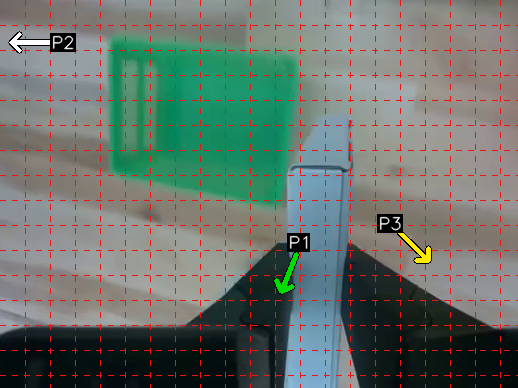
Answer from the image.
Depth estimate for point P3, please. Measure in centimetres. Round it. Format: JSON {"answer_cm": 31}
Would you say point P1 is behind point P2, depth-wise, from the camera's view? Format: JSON {"answer": false}
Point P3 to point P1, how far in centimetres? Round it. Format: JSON {"answer_cm": 28}
